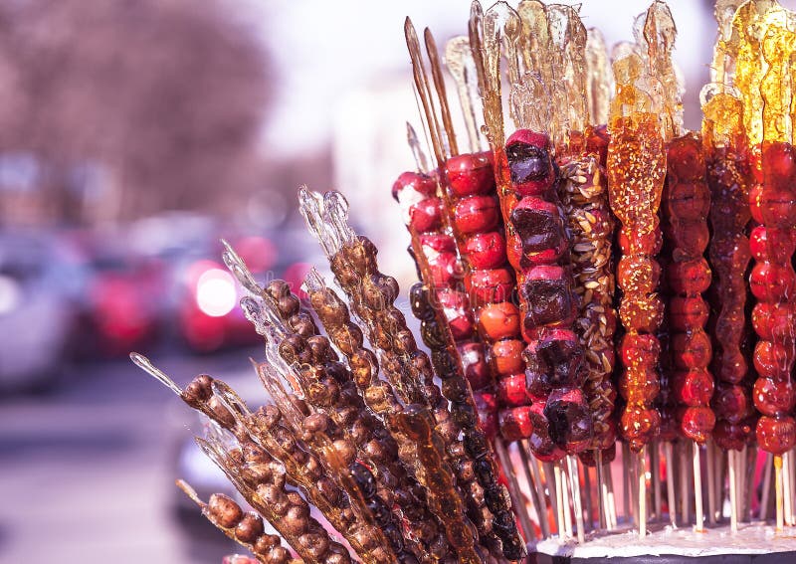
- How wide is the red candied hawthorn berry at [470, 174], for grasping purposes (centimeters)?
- 3 cm.
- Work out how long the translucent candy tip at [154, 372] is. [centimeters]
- 3 cm.
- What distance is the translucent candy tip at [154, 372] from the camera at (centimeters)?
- 79 cm.
